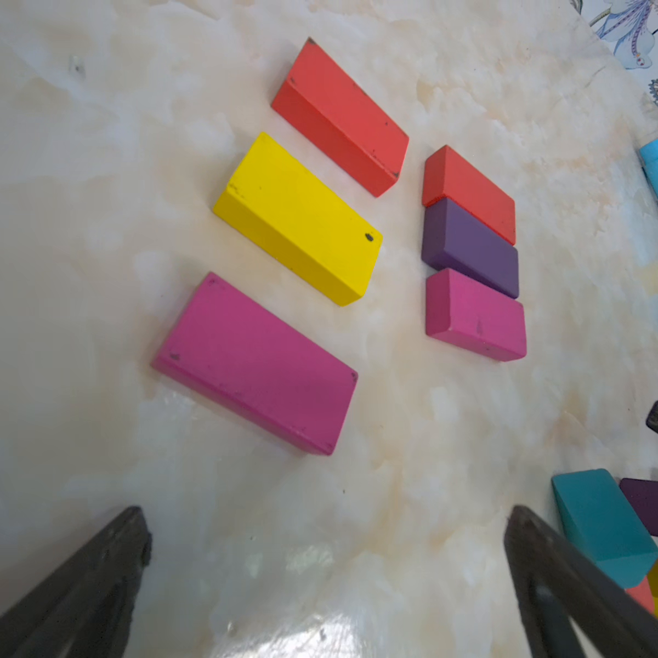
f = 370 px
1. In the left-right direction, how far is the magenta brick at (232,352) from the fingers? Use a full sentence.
In the left-right direction, the magenta brick at (232,352) is displaced from the claw by 2.8 cm to the left.
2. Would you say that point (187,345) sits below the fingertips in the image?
No.
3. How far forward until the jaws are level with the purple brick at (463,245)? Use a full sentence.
To be level with the purple brick at (463,245), the gripper must still advance 11.3 cm.
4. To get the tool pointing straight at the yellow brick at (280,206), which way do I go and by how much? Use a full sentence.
In the wrist camera view, aligning the jaws with the yellow brick at (280,206) takes a move of 1.6 cm to the left and 6.3 cm up.
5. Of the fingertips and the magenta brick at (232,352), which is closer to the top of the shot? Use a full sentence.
The magenta brick at (232,352) is closer to the top edge than the fingertips.
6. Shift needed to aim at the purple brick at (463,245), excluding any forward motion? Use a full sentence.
The sideways and vertical offset from the gripper's axis to the purple brick at (463,245) is 6.5 cm to the right and 3.8 cm up.
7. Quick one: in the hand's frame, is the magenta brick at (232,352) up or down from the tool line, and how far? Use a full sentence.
In the gripper's own frame, the vertical correction needed to align with the magenta brick at (232,352) is 3.2 cm up.
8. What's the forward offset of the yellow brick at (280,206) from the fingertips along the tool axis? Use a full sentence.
Moving straight along its axis, the tool tip reaches the level of the yellow brick at (280,206) after 6.7 cm.
